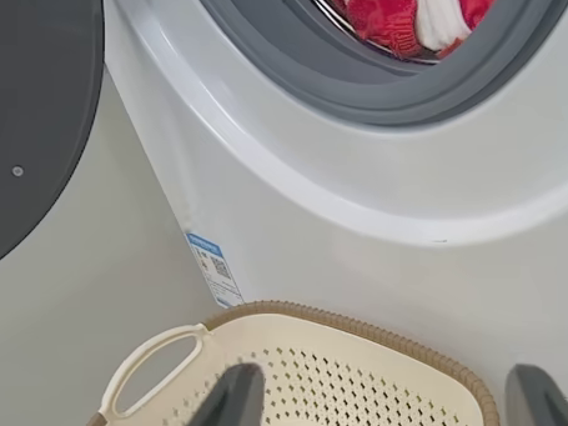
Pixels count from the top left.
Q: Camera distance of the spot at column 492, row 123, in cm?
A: The spot at column 492, row 123 sits about 33.3 cm away.
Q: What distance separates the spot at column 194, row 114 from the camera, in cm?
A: Depth: 52.8 cm.
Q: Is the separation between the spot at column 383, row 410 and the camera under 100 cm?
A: Yep.
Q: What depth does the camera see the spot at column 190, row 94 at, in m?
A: Roughly 0.526 m from the viewpoint.
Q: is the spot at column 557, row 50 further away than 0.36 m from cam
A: Nope.
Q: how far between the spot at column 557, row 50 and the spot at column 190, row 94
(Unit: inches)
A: Best guess: 12.5 in.
